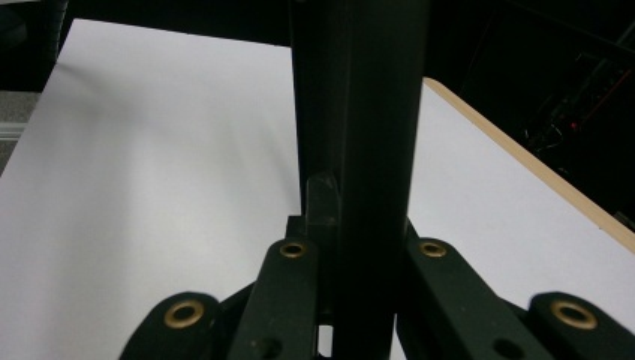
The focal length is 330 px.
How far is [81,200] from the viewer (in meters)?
0.205

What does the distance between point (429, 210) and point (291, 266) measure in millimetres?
241

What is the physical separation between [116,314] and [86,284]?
25 mm

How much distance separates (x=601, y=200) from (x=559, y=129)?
43.0 centimetres

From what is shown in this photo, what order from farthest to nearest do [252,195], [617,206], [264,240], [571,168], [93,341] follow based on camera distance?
[571,168] > [617,206] > [252,195] > [264,240] > [93,341]

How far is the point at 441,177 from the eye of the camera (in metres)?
0.332

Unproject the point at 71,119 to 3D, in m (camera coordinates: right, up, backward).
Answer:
(-0.199, 0.048, -0.261)

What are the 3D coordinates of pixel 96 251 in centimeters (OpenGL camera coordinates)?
(-12.4, -4.0, -18.2)

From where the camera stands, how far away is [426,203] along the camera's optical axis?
291 millimetres

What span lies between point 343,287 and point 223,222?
169mm

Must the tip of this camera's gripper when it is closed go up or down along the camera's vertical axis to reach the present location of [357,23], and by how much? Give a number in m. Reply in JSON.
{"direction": "up", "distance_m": 0.031}

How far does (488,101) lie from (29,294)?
170.2 cm

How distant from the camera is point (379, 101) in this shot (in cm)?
5.5

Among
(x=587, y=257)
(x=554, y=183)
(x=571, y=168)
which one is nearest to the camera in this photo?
(x=587, y=257)

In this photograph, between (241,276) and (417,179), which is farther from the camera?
(417,179)

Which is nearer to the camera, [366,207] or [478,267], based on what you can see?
[366,207]

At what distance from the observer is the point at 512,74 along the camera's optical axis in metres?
1.413

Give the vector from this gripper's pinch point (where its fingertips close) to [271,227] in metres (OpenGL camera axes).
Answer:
(-0.040, -0.027, -0.114)

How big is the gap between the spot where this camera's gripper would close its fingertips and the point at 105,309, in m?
0.136

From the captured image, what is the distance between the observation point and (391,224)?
6.2cm

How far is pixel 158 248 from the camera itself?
0.193 meters

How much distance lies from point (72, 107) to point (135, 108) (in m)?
0.047

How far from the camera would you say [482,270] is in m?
0.245

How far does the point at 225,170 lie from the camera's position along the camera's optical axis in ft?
0.848

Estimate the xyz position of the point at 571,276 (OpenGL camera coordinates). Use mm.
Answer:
(209, -80, -265)

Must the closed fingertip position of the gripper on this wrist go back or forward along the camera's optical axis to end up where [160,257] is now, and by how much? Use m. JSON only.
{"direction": "forward", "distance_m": 0.076}

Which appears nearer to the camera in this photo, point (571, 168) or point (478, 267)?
point (478, 267)
